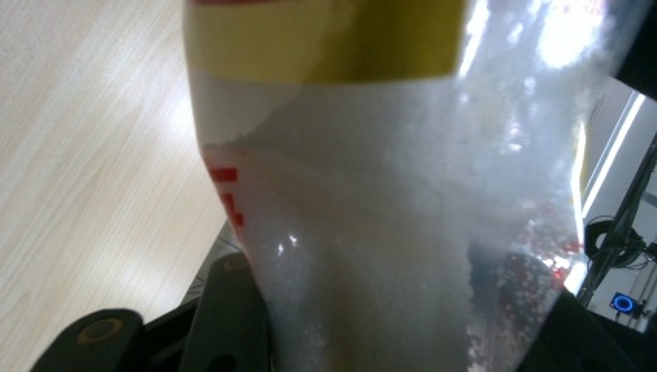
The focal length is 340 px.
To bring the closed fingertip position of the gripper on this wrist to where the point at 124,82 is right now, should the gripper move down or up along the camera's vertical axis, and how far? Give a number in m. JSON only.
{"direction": "up", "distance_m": 0.072}

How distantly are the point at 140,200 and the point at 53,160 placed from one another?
0.11 metres

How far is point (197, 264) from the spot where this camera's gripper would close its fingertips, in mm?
506

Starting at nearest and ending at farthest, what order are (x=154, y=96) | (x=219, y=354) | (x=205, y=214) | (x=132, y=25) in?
(x=219, y=354)
(x=132, y=25)
(x=154, y=96)
(x=205, y=214)

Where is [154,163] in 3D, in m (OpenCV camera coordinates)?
(-0.149, -0.019, 0.288)

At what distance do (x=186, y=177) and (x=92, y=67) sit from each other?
0.18m

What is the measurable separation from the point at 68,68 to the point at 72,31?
0.062 feet

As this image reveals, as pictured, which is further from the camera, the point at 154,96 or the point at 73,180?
the point at 154,96

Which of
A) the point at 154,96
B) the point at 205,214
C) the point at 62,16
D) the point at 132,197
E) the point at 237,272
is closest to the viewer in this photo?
the point at 237,272

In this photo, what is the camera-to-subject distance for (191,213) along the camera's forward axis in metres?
0.42

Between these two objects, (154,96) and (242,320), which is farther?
(154,96)

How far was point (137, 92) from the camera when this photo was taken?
0.23m

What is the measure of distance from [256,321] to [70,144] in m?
0.20

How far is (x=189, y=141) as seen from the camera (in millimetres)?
325

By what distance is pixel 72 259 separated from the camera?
251mm

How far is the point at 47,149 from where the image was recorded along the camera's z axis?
184mm

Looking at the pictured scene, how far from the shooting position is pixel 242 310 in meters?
0.06

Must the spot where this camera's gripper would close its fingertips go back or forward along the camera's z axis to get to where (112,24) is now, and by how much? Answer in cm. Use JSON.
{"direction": "forward", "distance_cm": 7.0}

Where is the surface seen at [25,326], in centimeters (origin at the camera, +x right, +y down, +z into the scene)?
(-21.7, 10.1, 24.1)

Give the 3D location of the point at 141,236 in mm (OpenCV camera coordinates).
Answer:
(-184, 50, 332)

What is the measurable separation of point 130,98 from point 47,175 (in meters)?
0.07

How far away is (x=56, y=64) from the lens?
16.5 cm

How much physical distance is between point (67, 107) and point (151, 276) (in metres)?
0.27

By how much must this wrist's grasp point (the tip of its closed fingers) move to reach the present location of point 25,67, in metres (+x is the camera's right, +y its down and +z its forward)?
(-0.147, -0.061, 0.041)

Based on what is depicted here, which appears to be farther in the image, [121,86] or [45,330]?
[45,330]

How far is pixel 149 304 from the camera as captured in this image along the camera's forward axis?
0.44 m

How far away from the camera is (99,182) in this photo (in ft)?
0.78
